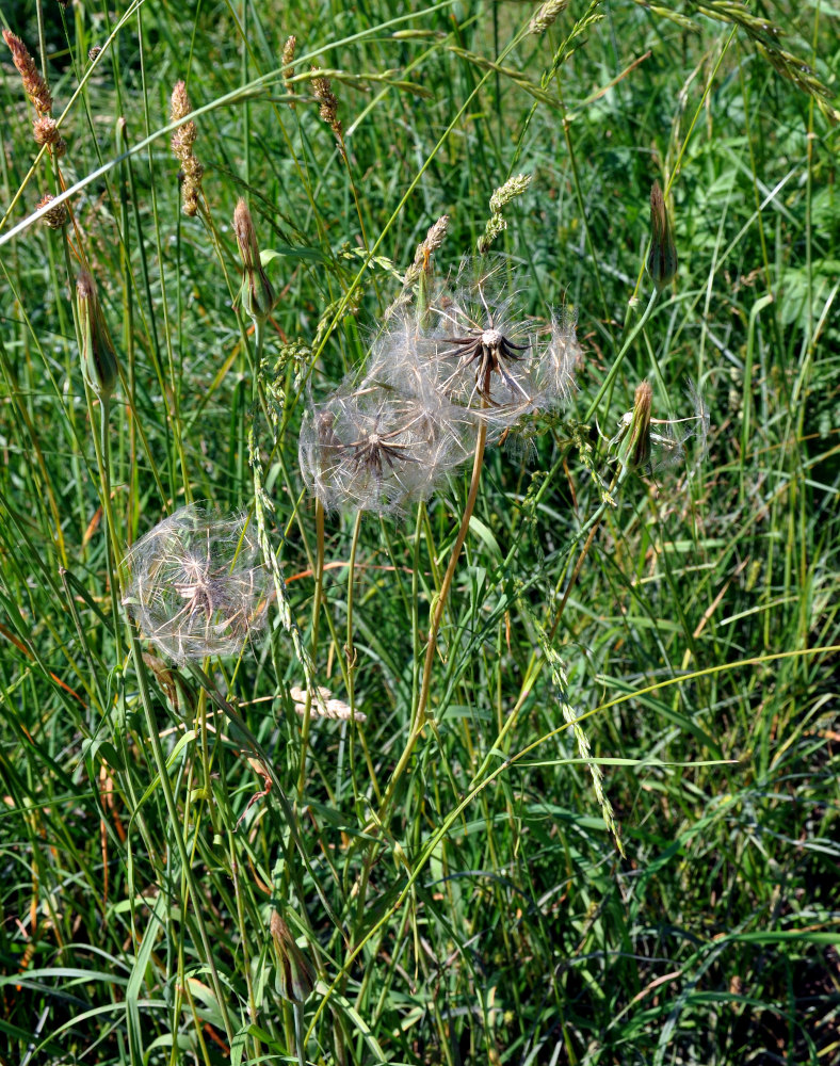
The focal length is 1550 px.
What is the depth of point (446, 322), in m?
0.620
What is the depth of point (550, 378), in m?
0.630
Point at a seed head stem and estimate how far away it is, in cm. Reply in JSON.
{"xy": [437, 620], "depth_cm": 61.1}
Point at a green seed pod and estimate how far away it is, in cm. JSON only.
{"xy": [95, 339], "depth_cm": 57.5}
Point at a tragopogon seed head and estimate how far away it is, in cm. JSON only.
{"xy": [375, 449], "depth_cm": 61.8}
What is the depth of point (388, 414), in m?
0.627
